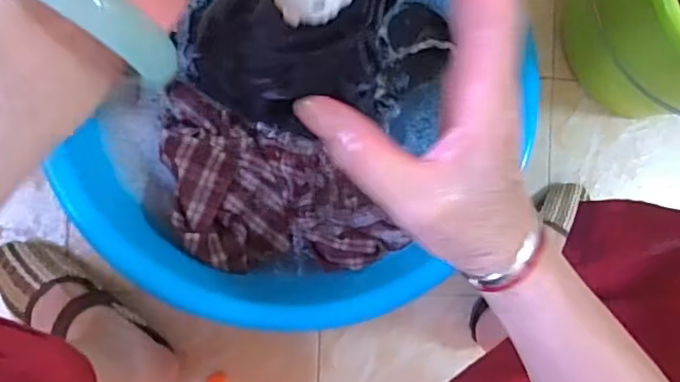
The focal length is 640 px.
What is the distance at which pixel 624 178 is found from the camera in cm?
83.1

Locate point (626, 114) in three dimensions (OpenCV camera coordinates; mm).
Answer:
(397, -106, 838)

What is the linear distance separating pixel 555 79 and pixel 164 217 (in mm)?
517

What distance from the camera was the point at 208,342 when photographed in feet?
2.683

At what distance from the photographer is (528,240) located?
287 mm

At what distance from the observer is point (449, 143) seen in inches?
9.80

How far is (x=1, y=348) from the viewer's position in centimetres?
51.2

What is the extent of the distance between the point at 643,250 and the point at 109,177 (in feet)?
1.687

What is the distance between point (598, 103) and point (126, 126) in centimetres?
59.1

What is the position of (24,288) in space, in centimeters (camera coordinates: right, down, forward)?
(-34.3, 10.9, 76.3)

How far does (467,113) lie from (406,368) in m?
0.619

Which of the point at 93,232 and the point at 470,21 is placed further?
the point at 93,232

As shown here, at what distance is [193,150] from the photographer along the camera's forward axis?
0.711 metres

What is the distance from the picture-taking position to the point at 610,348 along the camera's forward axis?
0.942 feet

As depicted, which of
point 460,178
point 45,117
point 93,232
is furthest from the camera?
point 93,232

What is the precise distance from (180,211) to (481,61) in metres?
0.509

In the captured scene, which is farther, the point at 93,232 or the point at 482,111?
the point at 93,232

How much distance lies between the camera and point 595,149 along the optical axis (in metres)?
0.840

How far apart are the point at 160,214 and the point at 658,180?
639 mm

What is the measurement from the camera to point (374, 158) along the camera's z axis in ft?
0.812

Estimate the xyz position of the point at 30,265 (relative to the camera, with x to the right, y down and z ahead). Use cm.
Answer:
(-33.7, 8.3, 76.5)

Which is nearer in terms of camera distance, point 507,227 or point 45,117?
point 45,117

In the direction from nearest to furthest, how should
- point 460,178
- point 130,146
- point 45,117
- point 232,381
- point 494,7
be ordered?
point 45,117 < point 494,7 < point 460,178 < point 130,146 < point 232,381
